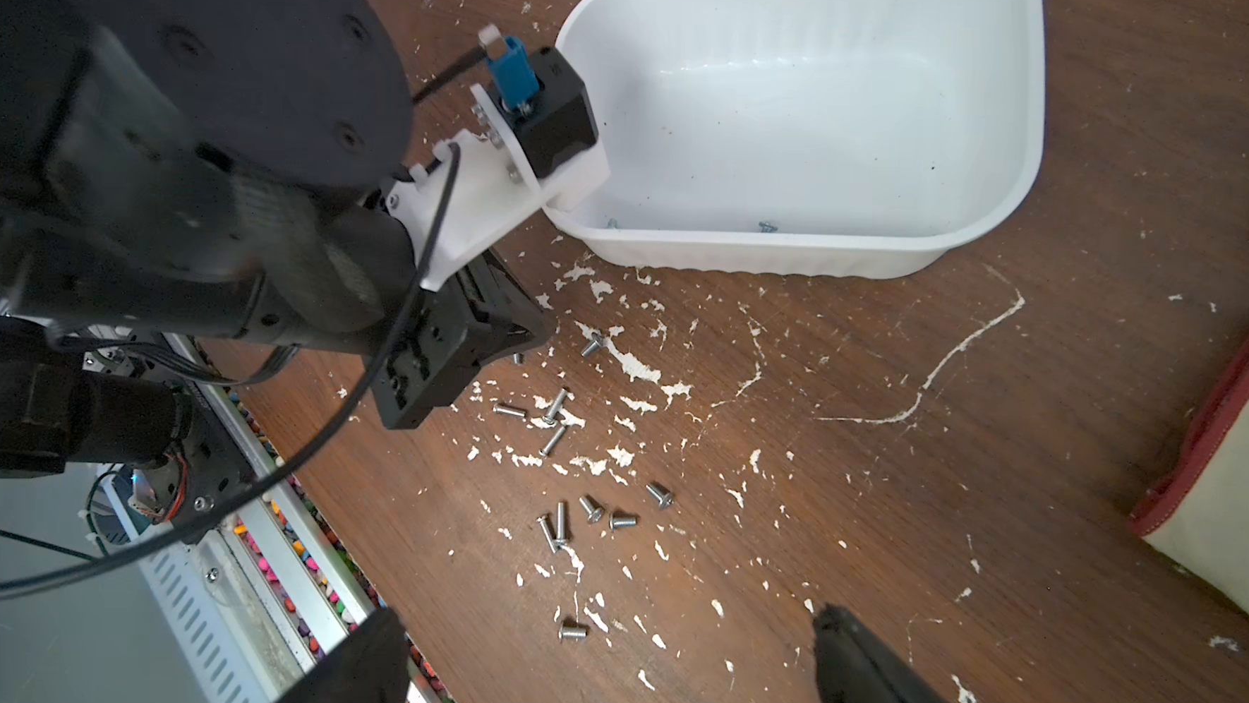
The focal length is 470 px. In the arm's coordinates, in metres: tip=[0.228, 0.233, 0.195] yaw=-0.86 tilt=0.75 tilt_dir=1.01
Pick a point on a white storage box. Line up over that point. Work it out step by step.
White storage box: pixel (820, 96)
Spot straight below the gripper: (692, 547)
Gap right in the picture ≈ 0.089 m
Gap up in the picture ≈ 0.257 m
Picture right, in the arm's axes = (cos(yaw), sin(yaw)) = (cos(-0.86), sin(-0.86)) = (0.652, -0.758)
Picture up, in the arm's axes = (-sin(yaw), cos(yaw)) = (0.758, 0.652)
Move = gap right * picture right + gap up * picture up = 0.089 * (0.652, -0.758) + 0.257 * (0.758, 0.652) = (0.253, 0.100) m
Target = tip + move = (0.228, 0.233) + (0.253, 0.100) = (0.481, 0.333) m
Distance to move = sqrt(0.253^2 + 0.100^2) = 0.272 m
Already lined up (within 0.02 m)? 0.272 >= 0.02, so no
